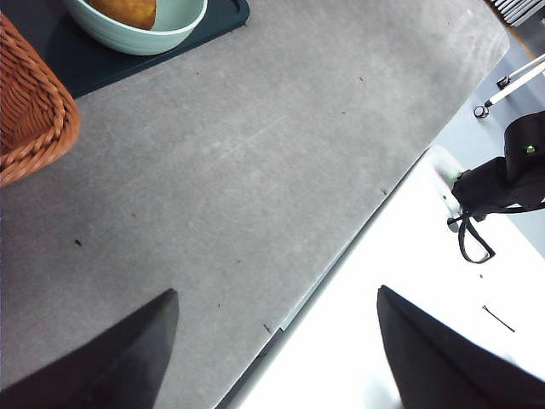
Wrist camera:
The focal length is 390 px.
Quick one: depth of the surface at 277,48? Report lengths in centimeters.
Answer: about 45.1 centimeters
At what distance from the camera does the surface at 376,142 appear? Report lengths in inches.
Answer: about 18.8 inches
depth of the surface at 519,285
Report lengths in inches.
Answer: about 19.9 inches
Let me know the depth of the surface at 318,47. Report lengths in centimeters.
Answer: about 49.0 centimeters
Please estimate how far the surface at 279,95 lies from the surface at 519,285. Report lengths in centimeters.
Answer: about 39.3 centimeters
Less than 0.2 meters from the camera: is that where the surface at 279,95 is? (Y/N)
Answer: N
